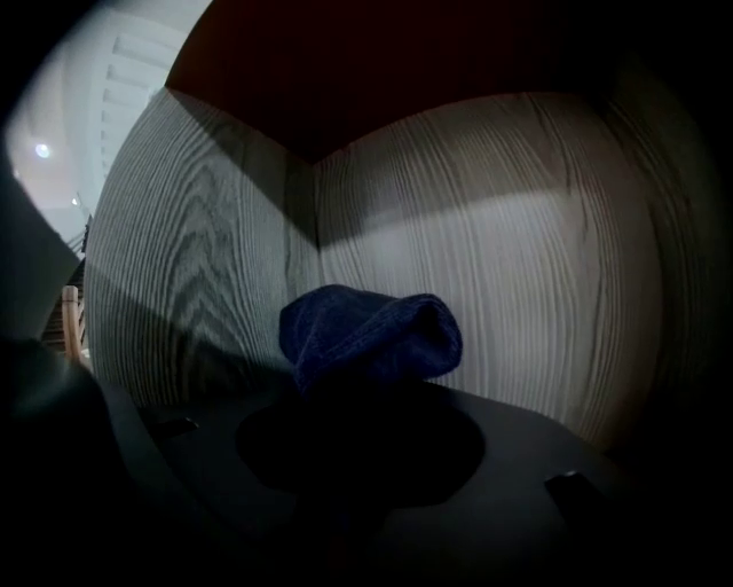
Q: distance camera the spot at pixel x=427, y=244
In inches, please. Round it.
A: about 4 inches
Q: In the actual world, the spot at pixel x=378, y=279 is how far from the spot at pixel x=513, y=226 (inches)? Round it.
A: about 3 inches
Q: How far from the camera would you say the spot at pixel x=378, y=279 is (inches)? Round it.
A: about 4 inches
Q: Of the spot at pixel x=513, y=339 and the spot at pixel x=363, y=134, which is a longer way from the camera?
A: the spot at pixel x=363, y=134
Q: Based on this photo, what's the distance between the spot at pixel x=363, y=134 and the spot at pixel x=427, y=244 (inches)? Round it.
A: about 4 inches
Q: distance from camera to the spot at pixel x=323, y=196 (inches)? Round it.
A: about 5 inches
Q: How far from the camera would you say the spot at pixel x=513, y=226 is (inches)? Round it.
A: about 3 inches
Q: How far does the camera sit from the spot at pixel x=310, y=275 (inches)? Round it.
A: about 5 inches
